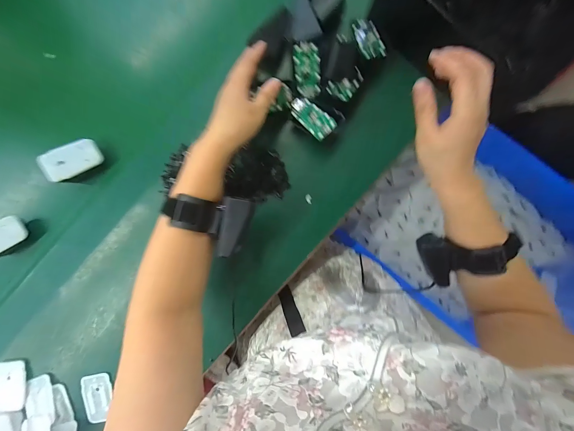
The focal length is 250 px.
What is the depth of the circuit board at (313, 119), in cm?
33.5
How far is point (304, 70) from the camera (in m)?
0.34
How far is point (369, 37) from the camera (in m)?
0.33
